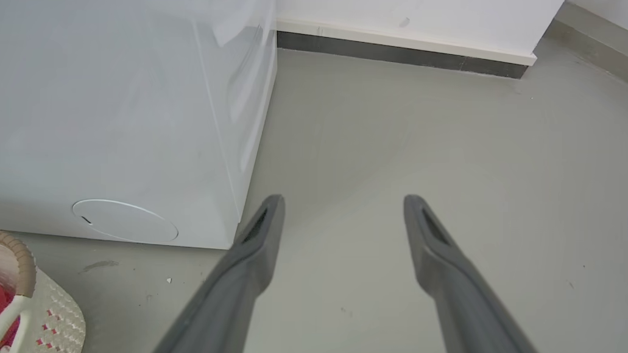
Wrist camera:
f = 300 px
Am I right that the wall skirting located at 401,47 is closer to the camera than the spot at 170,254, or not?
no
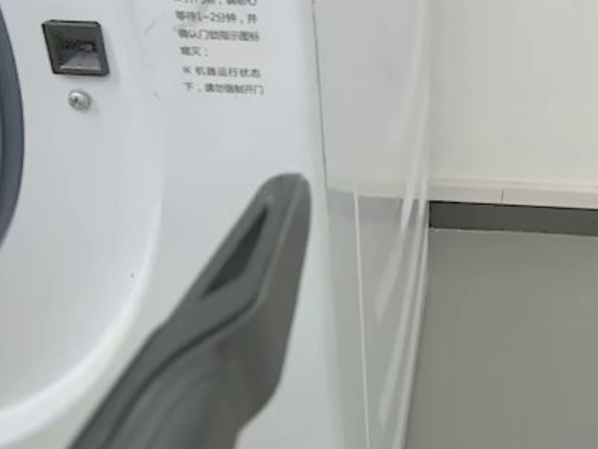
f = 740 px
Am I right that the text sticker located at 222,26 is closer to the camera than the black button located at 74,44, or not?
yes
